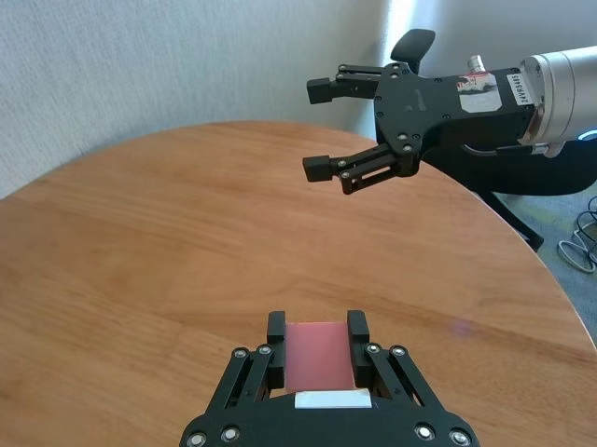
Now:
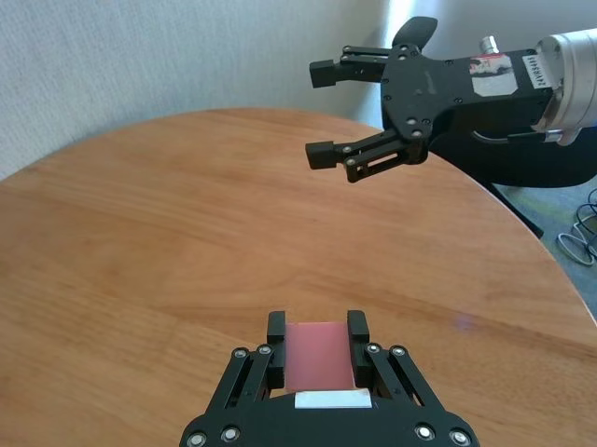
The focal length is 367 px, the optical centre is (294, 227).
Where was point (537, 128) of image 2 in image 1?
[523, 142]
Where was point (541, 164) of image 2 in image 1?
[539, 172]
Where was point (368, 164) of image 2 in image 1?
[362, 177]
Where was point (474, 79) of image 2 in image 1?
[461, 96]
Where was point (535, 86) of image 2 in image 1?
[519, 102]
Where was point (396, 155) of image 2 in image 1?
[389, 168]
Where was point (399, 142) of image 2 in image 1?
[391, 155]
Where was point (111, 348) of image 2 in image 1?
[118, 353]
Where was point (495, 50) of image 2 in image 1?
[482, 69]
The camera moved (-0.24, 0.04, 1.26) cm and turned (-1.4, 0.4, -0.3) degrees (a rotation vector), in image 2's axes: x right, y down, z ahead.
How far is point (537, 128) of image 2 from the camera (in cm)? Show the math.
In image 1: (523, 142)
Lens distortion: small
Corrected for the turn = (523, 142) rotated by (1.4, -0.4, 0.3) degrees = (521, 134)
Parallax in x = 521 − 537 = -16 px
Pixels from centre = 521 − 294 = 227 px
Depth = (focal length × move right − pixels from centre × move ahead) ÷ parallax = (367 × (-0.24) − 227 × 1.26) ÷ (-16) = (-88.08 − 286.02) ÷ (-16) = -374.1 ÷ (-16) = 23.4 cm
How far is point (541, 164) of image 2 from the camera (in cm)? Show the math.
In image 1: (539, 172)
Lens distortion: small
Corrected for the turn = (539, 172) rotated by (1.4, -0.4, 0.3) degrees = (537, 164)
Parallax in x = 537 − 541 = -4 px, too small to triangulate
Depth by eye ≈ 93.7 cm
